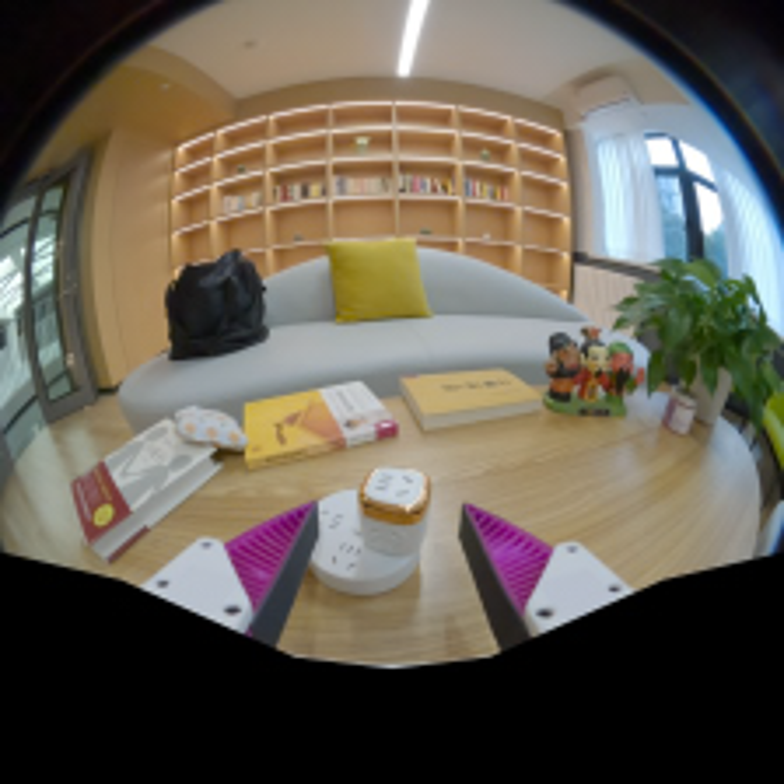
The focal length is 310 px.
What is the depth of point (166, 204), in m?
1.79
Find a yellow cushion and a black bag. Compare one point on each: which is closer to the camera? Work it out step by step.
Yellow cushion: at (372, 281), depth ≈ 117.2 cm
Black bag: at (215, 309), depth ≈ 80.2 cm
Depths: 80.2 < 117.2
Closer to the camera: black bag
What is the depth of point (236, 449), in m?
0.36
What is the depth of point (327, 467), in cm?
34.3
